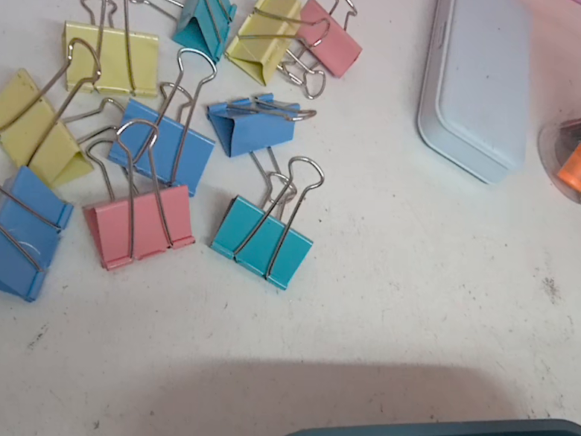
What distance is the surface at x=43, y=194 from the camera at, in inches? 9.5 in
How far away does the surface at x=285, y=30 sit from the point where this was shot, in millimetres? 347 mm
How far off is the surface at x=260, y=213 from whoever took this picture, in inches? 11.4 in
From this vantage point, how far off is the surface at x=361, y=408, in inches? 11.3 in
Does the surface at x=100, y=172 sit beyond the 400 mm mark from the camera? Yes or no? no
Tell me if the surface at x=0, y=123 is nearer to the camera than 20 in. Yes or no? yes
